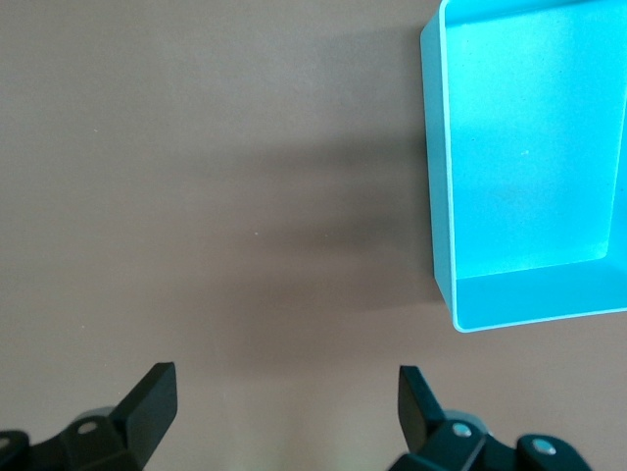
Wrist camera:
(1) wrist camera vertical offset from the gripper axis to the box at pixel [438, 196]
Solution: 74 mm up
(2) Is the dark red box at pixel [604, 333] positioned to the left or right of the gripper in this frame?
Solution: not visible
